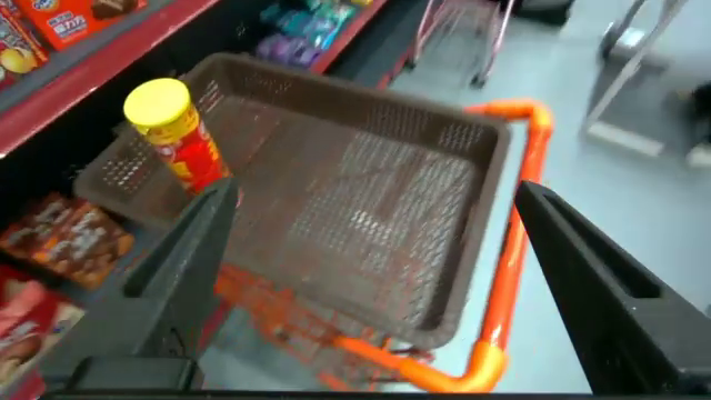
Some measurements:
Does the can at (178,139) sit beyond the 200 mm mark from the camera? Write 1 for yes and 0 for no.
1

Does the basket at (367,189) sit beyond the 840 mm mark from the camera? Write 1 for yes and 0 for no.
0

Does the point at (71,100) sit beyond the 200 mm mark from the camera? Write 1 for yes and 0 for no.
1

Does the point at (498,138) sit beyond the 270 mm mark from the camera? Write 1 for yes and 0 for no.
1

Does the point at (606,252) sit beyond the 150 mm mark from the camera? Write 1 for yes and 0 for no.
0

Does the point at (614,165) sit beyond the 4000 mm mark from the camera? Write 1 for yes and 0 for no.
0

